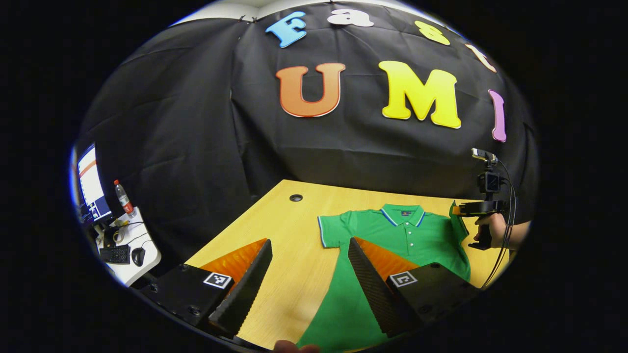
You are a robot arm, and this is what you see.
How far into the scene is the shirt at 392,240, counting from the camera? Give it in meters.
approx. 0.353m

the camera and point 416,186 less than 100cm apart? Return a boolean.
true

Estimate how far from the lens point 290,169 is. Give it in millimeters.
approx. 711mm

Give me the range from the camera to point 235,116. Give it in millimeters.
approx. 621mm

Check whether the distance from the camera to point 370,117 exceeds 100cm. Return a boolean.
false

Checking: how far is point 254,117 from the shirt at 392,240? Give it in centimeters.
approx. 73.8cm

